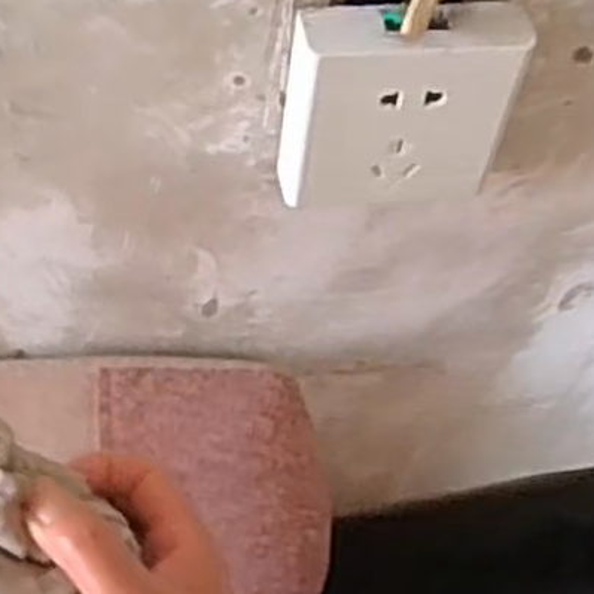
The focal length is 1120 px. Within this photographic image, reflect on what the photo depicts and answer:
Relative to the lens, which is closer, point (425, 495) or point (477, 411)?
point (477, 411)

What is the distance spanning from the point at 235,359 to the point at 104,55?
0.219 meters

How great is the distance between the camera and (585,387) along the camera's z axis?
2.333ft

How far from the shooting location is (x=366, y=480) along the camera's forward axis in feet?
2.508

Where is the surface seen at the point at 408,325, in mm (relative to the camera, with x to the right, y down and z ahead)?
(61, 15, 621)

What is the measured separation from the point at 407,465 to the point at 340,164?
345mm

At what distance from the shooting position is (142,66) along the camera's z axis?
1.410 ft

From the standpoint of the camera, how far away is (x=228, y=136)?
47.1cm

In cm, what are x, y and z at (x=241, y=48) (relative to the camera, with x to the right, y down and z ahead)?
(-2.1, -9.6, 43.0)

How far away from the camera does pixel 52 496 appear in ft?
1.261

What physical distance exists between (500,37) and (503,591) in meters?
0.475

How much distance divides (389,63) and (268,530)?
23.7 cm

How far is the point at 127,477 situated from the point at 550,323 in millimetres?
302

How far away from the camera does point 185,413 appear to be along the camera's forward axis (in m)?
0.561

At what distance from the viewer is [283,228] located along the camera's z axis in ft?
1.745

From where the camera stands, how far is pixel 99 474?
0.428 m

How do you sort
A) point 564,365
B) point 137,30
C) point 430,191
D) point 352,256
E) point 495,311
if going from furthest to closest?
point 564,365 > point 495,311 > point 352,256 > point 430,191 > point 137,30

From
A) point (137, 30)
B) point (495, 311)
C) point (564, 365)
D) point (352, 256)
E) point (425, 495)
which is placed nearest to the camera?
point (137, 30)

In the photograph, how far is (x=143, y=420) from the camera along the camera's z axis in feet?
1.815

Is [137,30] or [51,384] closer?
[137,30]

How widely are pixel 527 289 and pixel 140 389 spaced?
0.214 meters

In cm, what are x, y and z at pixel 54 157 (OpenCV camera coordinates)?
(-10.2, -5.9, 46.2)

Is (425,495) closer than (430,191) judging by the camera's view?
No
